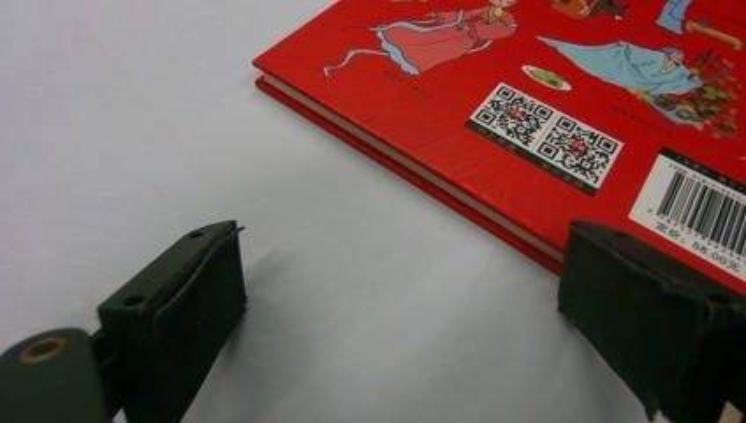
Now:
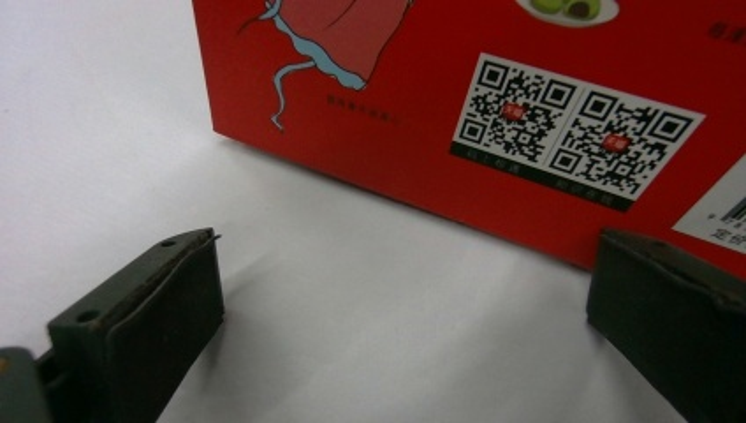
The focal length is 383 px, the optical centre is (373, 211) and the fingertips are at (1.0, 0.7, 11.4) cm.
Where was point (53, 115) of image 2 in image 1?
[81, 95]
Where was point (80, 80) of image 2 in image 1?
[102, 62]
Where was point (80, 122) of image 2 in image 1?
[108, 101]
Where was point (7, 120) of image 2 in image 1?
[34, 101]
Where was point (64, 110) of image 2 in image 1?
[90, 90]
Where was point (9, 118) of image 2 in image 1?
[36, 99]
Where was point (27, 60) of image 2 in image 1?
[45, 46]
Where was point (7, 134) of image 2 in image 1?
[38, 114]
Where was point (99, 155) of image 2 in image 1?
[132, 131]
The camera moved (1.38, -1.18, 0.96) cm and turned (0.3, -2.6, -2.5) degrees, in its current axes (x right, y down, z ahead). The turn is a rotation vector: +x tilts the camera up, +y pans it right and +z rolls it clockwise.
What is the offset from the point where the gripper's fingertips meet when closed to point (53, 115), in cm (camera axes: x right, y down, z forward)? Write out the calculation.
Same point in image 1: (81, 95)
Lens distortion: small
Corrected for the turn = (81, 95) rotated by (-0.3, 2.6, 2.5) degrees = (113, 89)
Shift in x = 113 - 53 = 60 px
Pixels from centre = 113 - 373 = -260 px
Depth = (focal length · move right - pixels from centre · move ahead) / shift = (383 · 1.38 - (-260) · 0.96) / 60 = (528.54 - (-249.6)) / 60 = 778.14 / 60 = 13.0 cm
Right of the camera = (x - centre x) · depth / focal length = (53 - 373) · 13.0 / 383 = -10.9 cm
Down from the camera = (y - centre y) · depth / focal length = (115 - 211) · 13.0 / 383 = -3.3 cm
Offset = (right, down, depth) - fingertips = (-10.9, -3.3, 13.0) - (1.0, 0.7, 11.4) = (-11.9, -4.0, 1.6) cm
Would the fingertips close on that exact spot? no
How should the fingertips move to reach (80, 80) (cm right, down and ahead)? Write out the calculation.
Same point in image 1: (102, 62)
Lens distortion: small
Corrected for the turn = (102, 62) rotated by (-0.3, 2.6, 2.5) degrees = (134, 58)
Shift in x = 134 - 80 = 54 px
Pixels from centre = 134 - 373 = -239 px
Depth = (focal length · move right - pixels from centre · move ahead) / shift = (383 · 1.38 - (-239) · 0.96) / 54 = (528.54 - (-229.44)) / 54 = 757.98 / 54 = 14.0 cm
Right of the camera = (x - centre x) · depth / focal length = (80 - 373) · 14.0 / 383 = -10.7 cm
Down from the camera = (y - centre y) · depth / focal length = (80 - 211) · 14.0 / 383 = -4.8 cm
Offset = (right, down, depth) - fingertips = (-10.7, -4.8, 14.0) - (1.0, 0.7, 11.4) = (-11.7, -5.5, 2.6) cm
Would the fingertips close on that exact spot? no
